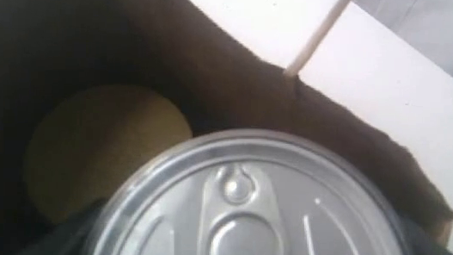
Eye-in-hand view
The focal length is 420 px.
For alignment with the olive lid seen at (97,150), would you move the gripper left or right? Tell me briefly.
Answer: Left, judging by the image.
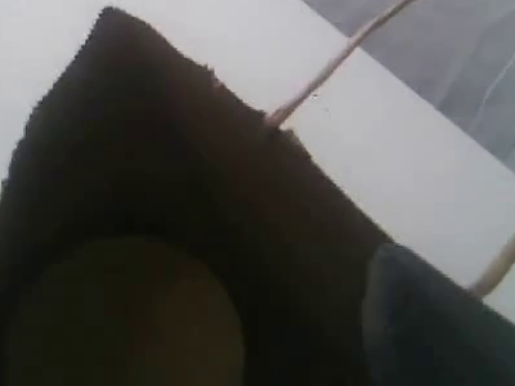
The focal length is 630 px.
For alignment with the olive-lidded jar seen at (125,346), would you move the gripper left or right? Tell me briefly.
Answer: Left, judging by the image.
